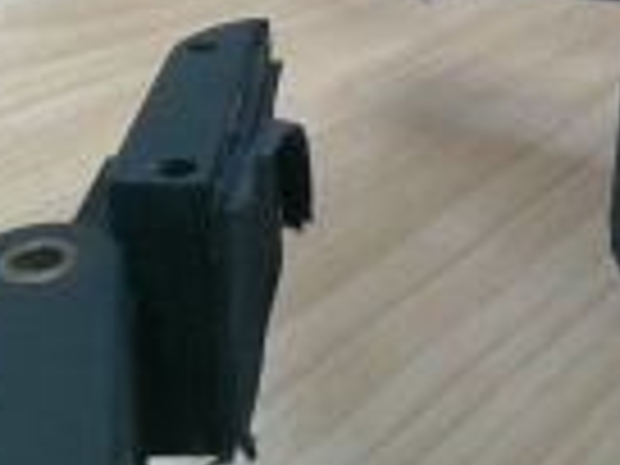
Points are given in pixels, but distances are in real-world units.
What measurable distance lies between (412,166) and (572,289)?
1.79 inches

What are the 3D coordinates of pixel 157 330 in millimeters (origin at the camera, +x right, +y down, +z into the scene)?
(-12, 8, 84)

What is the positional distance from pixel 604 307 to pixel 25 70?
142 millimetres

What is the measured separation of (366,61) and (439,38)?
2.3cm

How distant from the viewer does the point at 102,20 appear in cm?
24.6

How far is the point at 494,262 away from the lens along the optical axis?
0.212 m

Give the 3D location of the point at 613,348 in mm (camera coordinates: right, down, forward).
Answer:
(62, 24, 202)

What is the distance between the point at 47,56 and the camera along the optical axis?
0.237 meters

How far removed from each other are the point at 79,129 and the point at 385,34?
0.266ft

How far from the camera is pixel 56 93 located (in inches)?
9.06

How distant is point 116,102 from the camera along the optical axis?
0.230 metres

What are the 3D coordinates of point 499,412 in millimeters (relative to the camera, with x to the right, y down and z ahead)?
(36, 34, 192)

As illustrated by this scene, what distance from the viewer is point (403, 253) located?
0.696ft

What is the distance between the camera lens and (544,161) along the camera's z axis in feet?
0.757

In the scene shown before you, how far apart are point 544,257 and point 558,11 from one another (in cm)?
8.5

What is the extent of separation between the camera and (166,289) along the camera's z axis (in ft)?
0.271

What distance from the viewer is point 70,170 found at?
0.713ft
